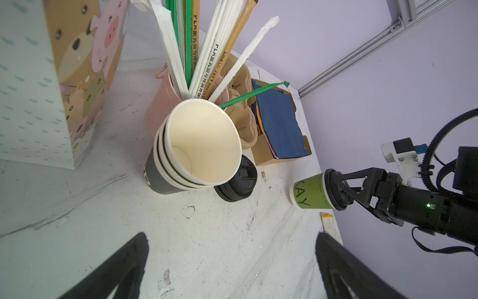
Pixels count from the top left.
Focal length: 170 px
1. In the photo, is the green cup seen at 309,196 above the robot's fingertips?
Yes.
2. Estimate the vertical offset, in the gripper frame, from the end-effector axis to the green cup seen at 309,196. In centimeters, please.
Down 19.4 cm.
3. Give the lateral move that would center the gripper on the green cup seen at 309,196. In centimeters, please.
Right 18.0 cm.
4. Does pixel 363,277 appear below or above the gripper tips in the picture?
Below.
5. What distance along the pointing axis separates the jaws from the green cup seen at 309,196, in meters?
Approximately 0.249 m.
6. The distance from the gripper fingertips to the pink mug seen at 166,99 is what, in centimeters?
Approximately 18.6 cm.
